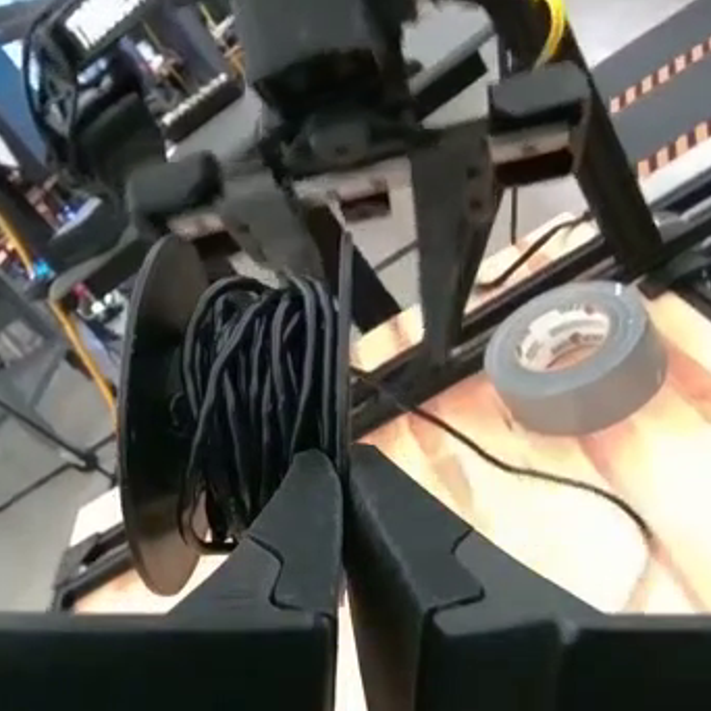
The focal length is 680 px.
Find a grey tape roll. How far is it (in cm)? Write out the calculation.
Location: (576, 354)
Opposite edges: (499, 395), (651, 325)
Size in the image = √((651 − 499)² + (395 − 325)²) = 167 px
Physical size ≈ 12.5 cm
Distance from the camera = focal length × physical size / size in the image = 680 × 12.5 / 167 = 50.9 cm
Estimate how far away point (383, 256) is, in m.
2.631
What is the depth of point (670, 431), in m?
0.493
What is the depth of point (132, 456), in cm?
12.3
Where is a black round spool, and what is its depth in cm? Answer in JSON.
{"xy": [175, 281], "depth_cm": 13.5}
